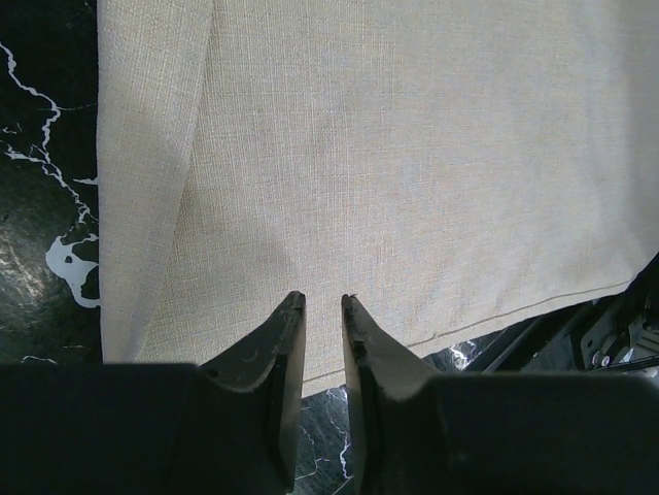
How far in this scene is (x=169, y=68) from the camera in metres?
0.14

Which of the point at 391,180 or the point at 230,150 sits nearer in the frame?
the point at 230,150

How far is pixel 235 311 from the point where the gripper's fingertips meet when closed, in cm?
4.9

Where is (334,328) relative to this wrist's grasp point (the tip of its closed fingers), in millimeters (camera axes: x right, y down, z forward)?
(3, 20, 55)

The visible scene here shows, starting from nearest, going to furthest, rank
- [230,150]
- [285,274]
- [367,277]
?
[230,150] → [285,274] → [367,277]

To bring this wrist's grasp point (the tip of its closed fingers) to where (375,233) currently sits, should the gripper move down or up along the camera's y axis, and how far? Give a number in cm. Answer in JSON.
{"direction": "up", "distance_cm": 2.8}

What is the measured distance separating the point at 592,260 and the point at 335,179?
23.3 cm

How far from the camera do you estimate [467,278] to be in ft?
0.79

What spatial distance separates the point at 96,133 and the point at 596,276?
1.117 ft

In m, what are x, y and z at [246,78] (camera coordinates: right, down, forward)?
(-0.032, -0.066, 0.154)

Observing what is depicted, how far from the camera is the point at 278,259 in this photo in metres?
0.18

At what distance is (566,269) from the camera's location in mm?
289

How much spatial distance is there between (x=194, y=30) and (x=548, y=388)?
0.16 m

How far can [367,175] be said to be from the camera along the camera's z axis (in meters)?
0.19

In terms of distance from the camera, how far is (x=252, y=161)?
163 mm

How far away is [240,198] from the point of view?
16.4cm

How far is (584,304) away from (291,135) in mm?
277

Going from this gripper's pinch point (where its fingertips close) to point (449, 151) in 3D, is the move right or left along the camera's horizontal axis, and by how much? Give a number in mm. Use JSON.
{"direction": "right", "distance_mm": 64}

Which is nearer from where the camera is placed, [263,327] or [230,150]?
[263,327]

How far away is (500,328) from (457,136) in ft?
0.44

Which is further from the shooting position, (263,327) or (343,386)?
(343,386)

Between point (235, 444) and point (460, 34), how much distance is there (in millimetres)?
206

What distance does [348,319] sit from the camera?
120mm

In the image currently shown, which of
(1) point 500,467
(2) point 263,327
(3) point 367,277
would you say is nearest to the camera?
(1) point 500,467

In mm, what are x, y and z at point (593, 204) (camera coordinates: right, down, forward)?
(187, -33, 283)

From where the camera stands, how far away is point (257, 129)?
6.32 inches

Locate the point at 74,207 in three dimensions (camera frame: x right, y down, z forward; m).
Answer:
(-0.089, -0.015, 0.138)
